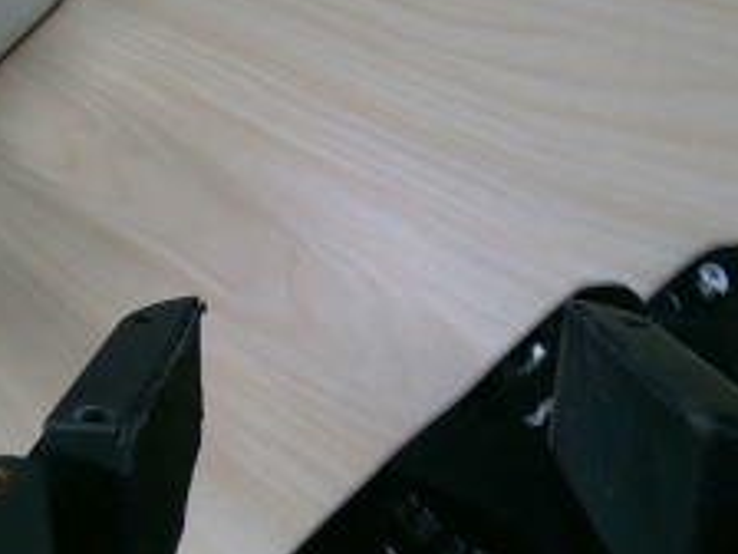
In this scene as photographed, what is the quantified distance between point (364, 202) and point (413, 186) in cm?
1.8

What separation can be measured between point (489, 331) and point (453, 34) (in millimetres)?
127

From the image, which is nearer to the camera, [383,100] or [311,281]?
[311,281]

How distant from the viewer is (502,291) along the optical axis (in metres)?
0.220

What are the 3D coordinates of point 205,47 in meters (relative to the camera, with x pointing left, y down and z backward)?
(0.073, -0.103, -0.319)

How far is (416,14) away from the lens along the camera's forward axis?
11.48 inches

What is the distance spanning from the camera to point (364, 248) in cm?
24.1

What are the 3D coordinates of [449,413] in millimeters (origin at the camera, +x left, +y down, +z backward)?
(-22, 37, -196)

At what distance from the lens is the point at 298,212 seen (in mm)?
257

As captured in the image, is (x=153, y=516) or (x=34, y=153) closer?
(x=153, y=516)

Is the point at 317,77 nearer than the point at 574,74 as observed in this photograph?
No

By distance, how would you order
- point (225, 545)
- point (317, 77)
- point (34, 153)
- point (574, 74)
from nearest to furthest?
1. point (225, 545)
2. point (574, 74)
3. point (317, 77)
4. point (34, 153)

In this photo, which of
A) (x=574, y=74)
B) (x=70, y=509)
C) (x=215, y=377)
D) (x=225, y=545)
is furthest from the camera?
(x=574, y=74)

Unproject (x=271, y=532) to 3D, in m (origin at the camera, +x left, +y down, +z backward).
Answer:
(0.028, 0.073, -0.200)

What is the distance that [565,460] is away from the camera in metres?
0.100

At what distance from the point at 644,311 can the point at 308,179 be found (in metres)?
0.126

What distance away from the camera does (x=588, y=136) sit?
241 mm

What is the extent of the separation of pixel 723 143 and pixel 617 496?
0.570ft

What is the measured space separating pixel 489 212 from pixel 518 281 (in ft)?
0.091

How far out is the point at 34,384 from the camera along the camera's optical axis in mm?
250

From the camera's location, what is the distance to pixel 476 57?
0.892 ft

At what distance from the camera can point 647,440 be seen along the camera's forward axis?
8.0cm

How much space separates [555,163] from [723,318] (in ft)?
0.251
